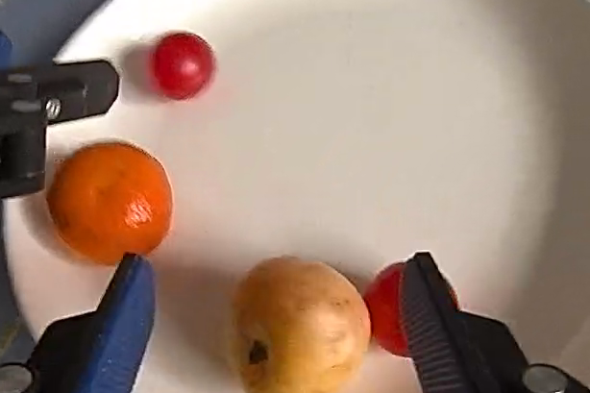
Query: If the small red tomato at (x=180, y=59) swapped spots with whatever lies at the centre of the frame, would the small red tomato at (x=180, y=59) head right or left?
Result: Right
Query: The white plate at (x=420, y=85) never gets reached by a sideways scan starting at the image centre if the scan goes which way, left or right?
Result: Left
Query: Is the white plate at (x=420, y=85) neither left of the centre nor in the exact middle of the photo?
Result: Yes
